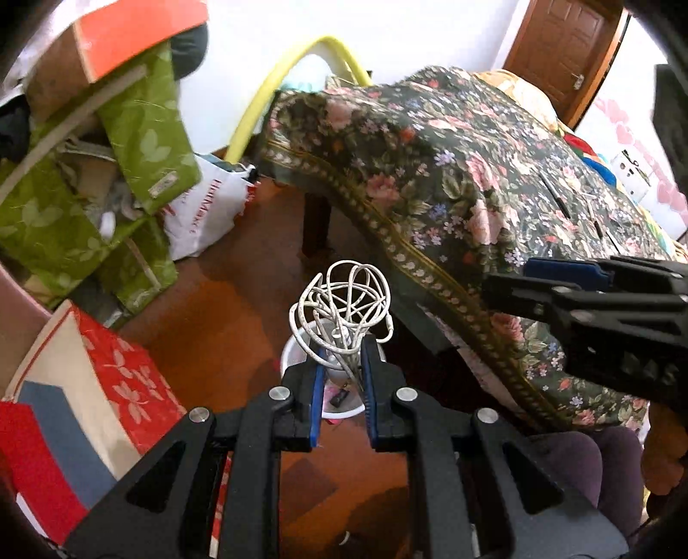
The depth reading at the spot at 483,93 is 19.9 in.
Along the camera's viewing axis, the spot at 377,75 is 42.6 in out.
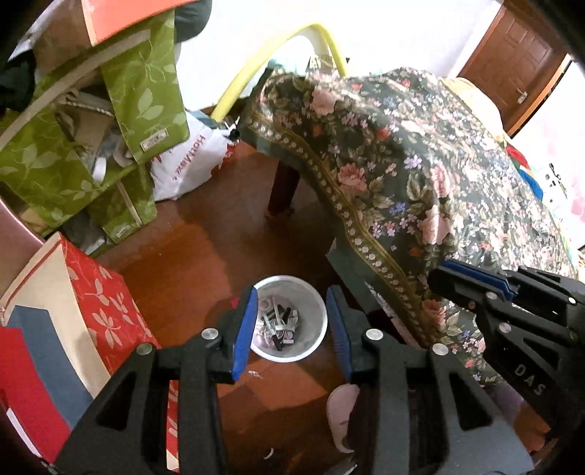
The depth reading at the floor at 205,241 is 25.7 in.
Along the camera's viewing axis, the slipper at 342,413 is 18.8 in out.
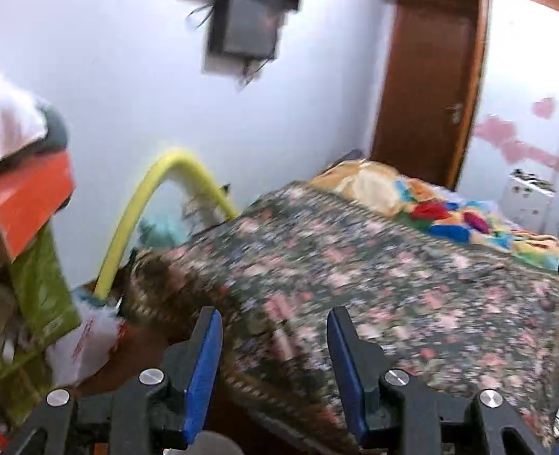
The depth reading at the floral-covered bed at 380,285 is 27.7 in.
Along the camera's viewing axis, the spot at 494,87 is 70.7 in out.
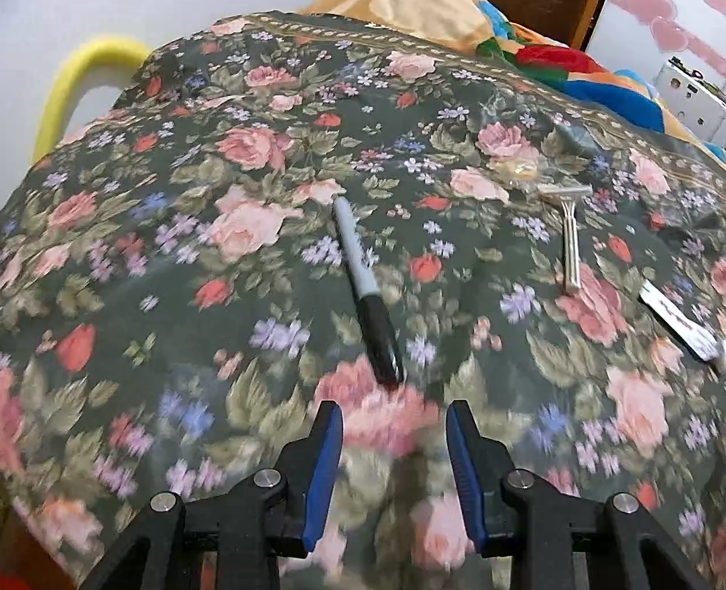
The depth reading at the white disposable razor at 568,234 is 8.6 in.
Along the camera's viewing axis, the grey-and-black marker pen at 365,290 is 7.2 in out.
